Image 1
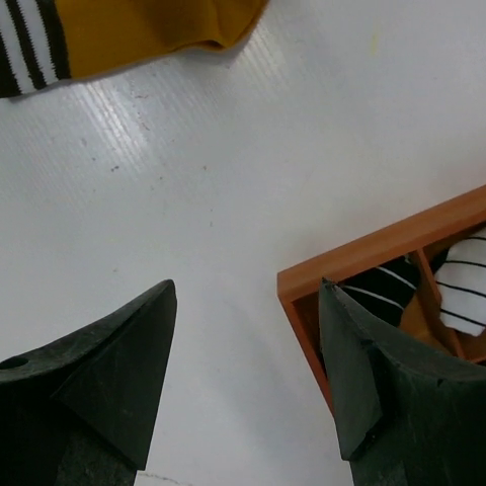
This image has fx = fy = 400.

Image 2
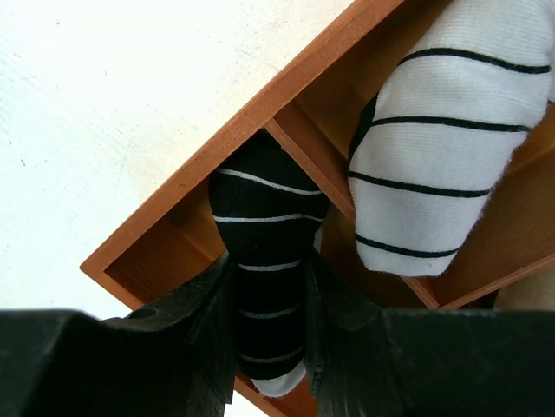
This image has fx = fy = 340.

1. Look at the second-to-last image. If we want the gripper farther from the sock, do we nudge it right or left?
right
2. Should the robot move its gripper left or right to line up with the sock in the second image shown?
right
